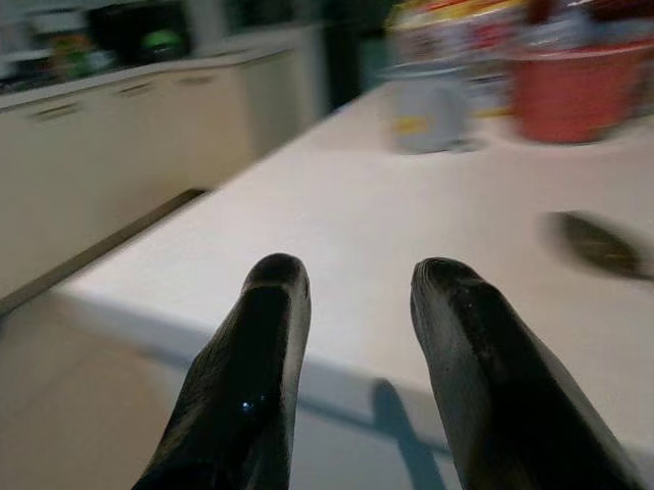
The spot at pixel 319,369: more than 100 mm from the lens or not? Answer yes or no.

yes

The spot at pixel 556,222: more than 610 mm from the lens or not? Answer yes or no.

no

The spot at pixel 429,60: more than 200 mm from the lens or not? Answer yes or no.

yes

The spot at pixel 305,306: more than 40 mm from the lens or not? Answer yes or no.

yes

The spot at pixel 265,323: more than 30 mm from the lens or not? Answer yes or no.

yes

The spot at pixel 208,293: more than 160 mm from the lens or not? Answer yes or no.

yes

